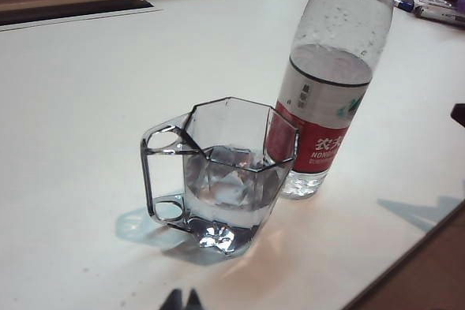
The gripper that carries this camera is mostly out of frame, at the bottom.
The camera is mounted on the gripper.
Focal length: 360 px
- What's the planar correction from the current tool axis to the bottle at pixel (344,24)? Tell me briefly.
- 90 millimetres right and 43 millimetres up, then it's aligned.
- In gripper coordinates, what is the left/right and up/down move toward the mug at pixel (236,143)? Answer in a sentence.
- Aligning the claw with the mug at pixel (236,143) in the end effector's frame takes 21 millimetres right and 48 millimetres down.
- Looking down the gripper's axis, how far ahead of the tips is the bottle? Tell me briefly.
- About 187 millimetres.
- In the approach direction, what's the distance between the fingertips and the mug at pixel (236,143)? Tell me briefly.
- 193 millimetres.
